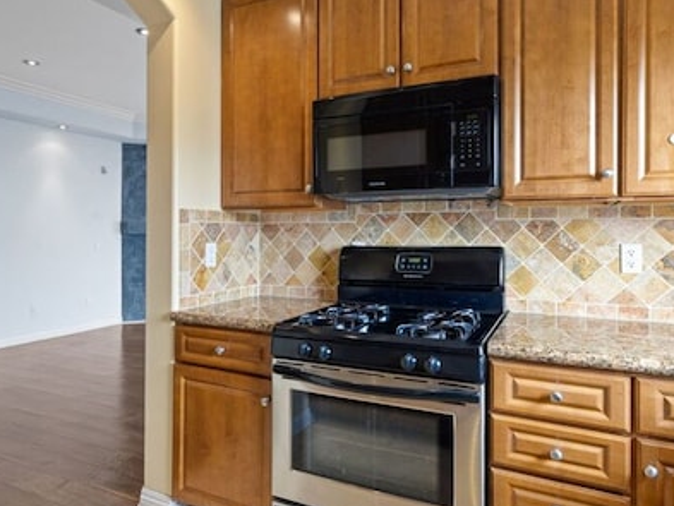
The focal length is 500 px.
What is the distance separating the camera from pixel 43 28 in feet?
11.4

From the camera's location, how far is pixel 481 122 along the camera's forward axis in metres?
1.84

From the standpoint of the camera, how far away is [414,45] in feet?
6.54

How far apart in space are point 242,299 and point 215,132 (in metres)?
0.86

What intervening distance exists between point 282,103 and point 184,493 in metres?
1.79

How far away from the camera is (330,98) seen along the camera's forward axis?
85.0 inches

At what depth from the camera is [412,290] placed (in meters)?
2.29

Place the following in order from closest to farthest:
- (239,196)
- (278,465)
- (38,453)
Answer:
(278,465)
(239,196)
(38,453)

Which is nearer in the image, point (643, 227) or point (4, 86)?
point (643, 227)

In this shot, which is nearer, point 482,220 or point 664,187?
point 664,187

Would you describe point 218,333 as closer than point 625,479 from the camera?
No

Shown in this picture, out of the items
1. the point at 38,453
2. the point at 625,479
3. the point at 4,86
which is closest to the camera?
the point at 625,479

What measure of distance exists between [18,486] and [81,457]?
354 millimetres

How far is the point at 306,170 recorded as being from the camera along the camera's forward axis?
2.25m

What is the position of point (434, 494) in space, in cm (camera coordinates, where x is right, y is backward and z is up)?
(32, -169, -78)

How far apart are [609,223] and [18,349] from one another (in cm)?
580

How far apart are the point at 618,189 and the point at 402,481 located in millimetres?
1231

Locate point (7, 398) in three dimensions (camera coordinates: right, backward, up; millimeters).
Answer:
(-2520, -3897, -1104)

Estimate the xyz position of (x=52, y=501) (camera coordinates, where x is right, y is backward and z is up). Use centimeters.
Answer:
(-136, -247, -118)

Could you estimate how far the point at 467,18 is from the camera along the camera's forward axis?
1894mm

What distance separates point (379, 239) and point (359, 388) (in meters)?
0.89

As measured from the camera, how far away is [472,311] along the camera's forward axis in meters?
2.13

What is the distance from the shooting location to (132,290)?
23.1 feet
